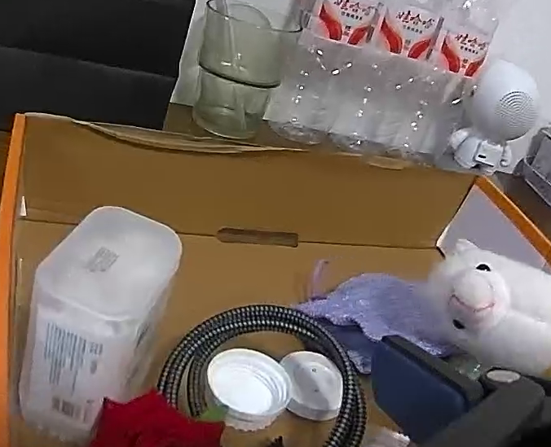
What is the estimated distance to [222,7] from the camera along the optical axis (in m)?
0.524

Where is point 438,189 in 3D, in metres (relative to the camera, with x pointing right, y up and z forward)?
(0.120, 0.024, 0.437)

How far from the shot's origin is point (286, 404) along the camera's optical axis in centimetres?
27.7

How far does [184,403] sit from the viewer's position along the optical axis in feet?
0.822

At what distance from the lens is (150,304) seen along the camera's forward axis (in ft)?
0.702

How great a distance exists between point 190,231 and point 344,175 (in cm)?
10.8

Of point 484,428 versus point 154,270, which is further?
point 154,270

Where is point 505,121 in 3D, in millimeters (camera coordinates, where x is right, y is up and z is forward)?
(236, 99, 581)

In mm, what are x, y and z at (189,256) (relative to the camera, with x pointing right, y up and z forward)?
(-53, -20, 373)

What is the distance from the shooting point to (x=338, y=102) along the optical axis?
1.836 ft

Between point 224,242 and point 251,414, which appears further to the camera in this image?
point 224,242

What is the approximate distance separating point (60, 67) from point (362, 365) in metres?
0.302

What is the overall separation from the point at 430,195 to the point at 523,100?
8.58 inches

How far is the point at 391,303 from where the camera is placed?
33.0 cm

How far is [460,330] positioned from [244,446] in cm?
11.2

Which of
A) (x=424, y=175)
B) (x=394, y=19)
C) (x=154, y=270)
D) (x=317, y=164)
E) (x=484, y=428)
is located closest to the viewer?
(x=484, y=428)

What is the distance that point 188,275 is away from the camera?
357 millimetres

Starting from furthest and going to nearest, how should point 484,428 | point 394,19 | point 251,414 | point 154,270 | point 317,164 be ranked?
point 394,19 → point 317,164 → point 251,414 → point 154,270 → point 484,428

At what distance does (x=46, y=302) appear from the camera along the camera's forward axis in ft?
0.642

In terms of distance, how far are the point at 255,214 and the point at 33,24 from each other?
0.691ft

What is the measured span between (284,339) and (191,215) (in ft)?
0.333

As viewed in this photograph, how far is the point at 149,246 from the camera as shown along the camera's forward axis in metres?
0.233

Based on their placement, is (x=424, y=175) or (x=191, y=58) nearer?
(x=424, y=175)
